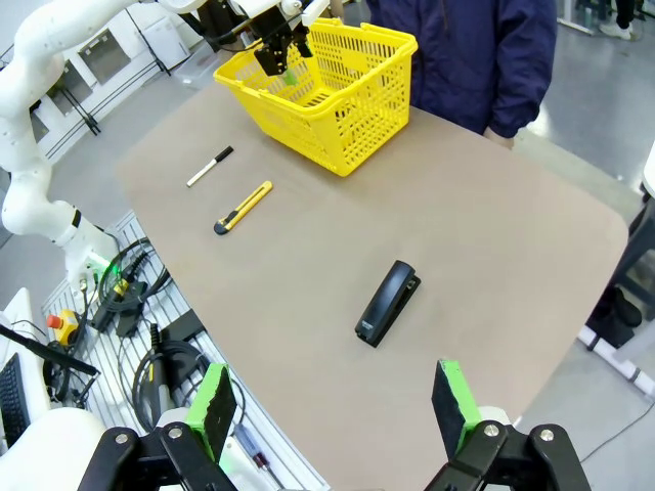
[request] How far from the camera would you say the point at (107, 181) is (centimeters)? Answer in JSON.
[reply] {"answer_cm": 281.2}
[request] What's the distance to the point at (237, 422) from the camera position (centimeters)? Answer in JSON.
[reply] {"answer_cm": 63.1}
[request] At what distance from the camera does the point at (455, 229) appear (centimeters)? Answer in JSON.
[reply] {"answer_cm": 55.7}
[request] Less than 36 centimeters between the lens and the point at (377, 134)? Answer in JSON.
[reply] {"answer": false}
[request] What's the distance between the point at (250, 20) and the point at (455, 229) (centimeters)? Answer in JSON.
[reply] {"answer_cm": 46.9}
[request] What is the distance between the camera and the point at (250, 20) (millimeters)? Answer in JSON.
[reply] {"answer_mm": 502}
